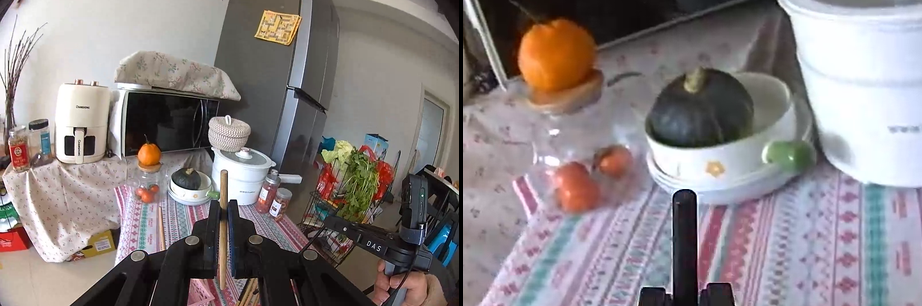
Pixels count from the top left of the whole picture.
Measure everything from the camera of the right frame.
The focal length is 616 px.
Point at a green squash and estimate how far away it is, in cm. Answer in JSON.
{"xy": [702, 110], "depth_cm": 58.6}
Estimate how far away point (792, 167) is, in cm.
53.3
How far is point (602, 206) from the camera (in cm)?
65.7
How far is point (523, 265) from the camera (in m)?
0.59
